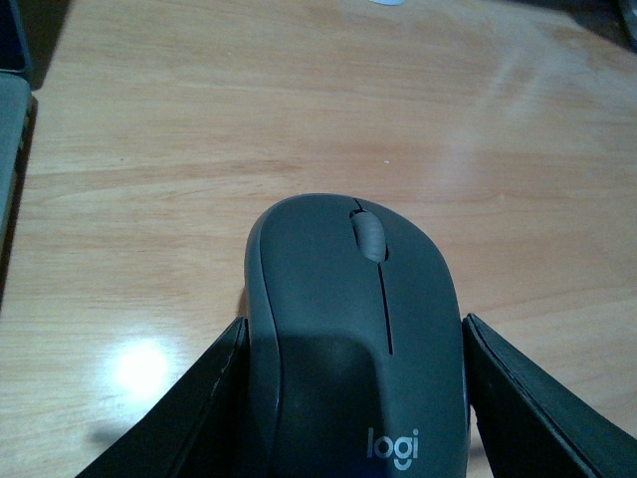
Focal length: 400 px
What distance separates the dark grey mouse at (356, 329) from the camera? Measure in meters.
0.083
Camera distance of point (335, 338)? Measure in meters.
0.082
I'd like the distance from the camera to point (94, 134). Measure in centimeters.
17.9
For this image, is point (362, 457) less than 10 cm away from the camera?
Yes
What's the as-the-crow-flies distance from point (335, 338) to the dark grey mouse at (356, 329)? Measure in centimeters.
0.5
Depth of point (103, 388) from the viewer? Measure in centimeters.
12.4
